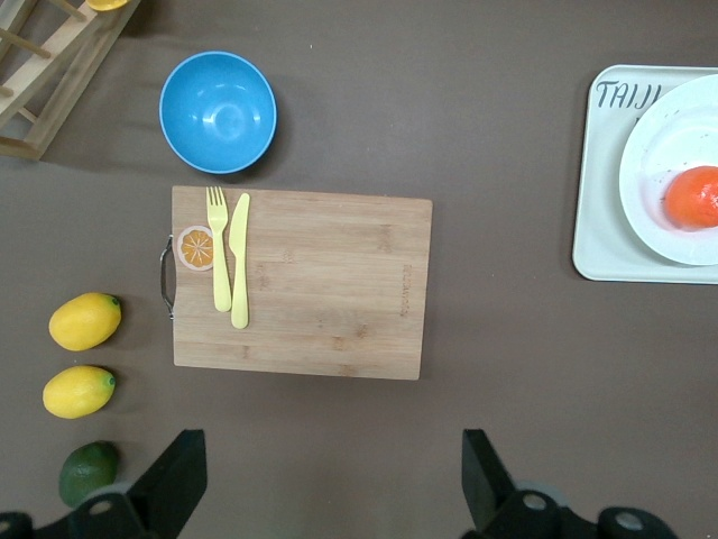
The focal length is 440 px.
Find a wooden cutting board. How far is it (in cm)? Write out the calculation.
Position in the image: (338, 263)
Edge pixels: (177, 275), (425, 290)
Apparent span = sqrt((425 - 177)^2 + (290 - 275)^2) = 248 px
Actual span: about 32.0 cm
Distance from the camera = focal length * actual span / apparent span = 440 * 32.0 / 248 = 56.8 cm
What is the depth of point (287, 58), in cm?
53.0
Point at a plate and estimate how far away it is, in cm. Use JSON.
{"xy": [674, 137], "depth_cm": 54.1}
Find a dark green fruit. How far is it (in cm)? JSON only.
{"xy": [88, 471], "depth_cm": 55.6}
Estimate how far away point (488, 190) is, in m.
0.553
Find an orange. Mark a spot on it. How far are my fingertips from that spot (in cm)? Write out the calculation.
Where the fingertips would meet: at (335, 438), depth: about 16.4 cm
Orange: at (691, 195), depth: about 51.0 cm
Forward = object depth - fingertip depth = 51.0 - 16.4 = 34.6 cm
Right of the fingertips: about 40.0 cm
Down from the fingertips: about -15.5 cm
Total distance = sqrt(forward^2 + right^2 + down^2) = sqrt(34.6^2 + 40.0^2 + (-15.5)^2) = 55.1 cm
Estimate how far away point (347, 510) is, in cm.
61.7
